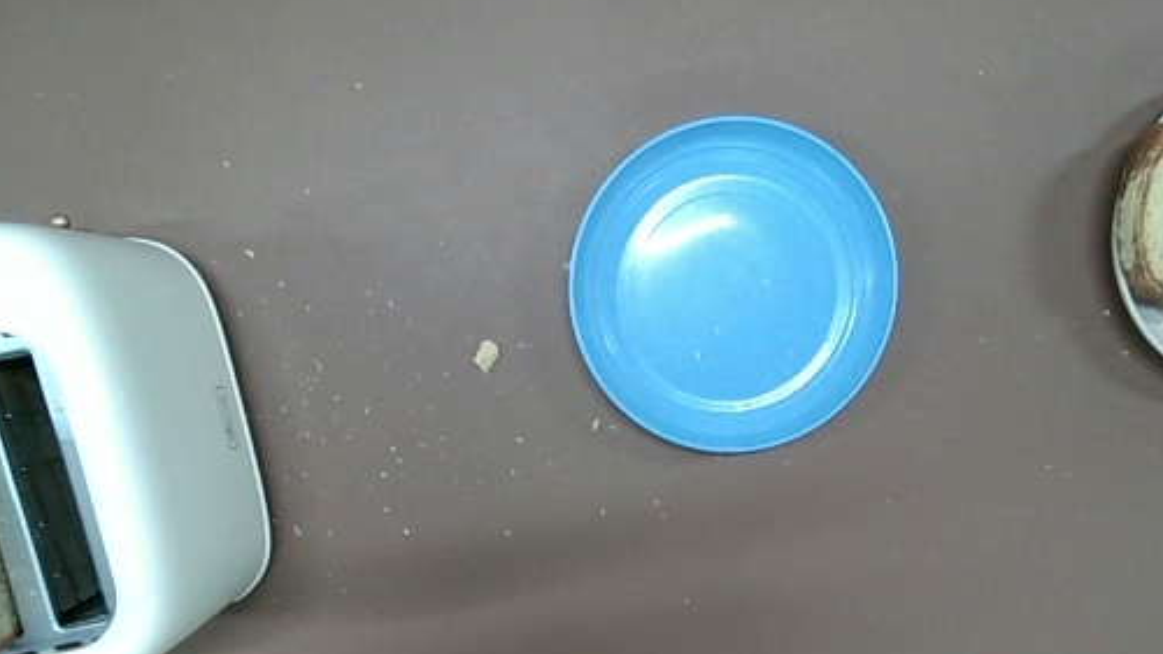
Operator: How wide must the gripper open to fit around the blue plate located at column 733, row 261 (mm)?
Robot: 198 mm
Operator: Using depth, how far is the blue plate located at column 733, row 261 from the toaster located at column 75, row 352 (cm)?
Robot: 36.2 cm
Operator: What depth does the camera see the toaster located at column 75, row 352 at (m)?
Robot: 0.402 m
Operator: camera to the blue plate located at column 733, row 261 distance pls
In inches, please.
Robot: 21.8 in
